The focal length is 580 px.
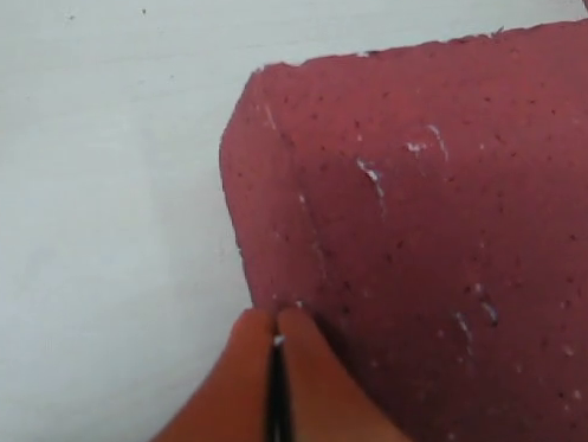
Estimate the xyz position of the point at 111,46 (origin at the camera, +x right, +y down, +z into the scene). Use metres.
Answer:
(-0.053, -0.050, 0.165)

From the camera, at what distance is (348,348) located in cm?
10.8

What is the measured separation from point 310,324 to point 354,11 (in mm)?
127

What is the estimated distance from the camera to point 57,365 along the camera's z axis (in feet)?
0.458

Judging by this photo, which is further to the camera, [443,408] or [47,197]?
[47,197]

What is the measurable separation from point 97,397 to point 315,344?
69mm

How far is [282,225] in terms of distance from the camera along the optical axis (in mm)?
125

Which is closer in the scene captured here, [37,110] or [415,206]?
[415,206]

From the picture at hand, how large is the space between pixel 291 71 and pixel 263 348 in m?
0.059

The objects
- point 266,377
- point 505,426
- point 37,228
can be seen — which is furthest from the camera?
point 37,228

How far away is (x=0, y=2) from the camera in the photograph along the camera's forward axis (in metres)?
0.158

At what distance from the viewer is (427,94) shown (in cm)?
12.7

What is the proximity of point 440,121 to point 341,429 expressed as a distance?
0.073 meters

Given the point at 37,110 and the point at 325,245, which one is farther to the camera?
the point at 37,110

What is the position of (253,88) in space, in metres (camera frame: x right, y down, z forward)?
(-0.009, -0.029, 0.127)

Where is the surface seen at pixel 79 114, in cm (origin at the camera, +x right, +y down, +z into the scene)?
(-5.9, -2.9, 15.7)

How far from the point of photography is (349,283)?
0.362 feet

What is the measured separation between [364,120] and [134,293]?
74 mm

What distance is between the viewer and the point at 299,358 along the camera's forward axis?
0.094 m

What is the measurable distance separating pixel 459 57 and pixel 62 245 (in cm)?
10.7

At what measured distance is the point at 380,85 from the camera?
0.125 m

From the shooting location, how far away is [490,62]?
0.441ft

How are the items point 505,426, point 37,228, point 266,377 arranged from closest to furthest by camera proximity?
point 266,377 → point 505,426 → point 37,228
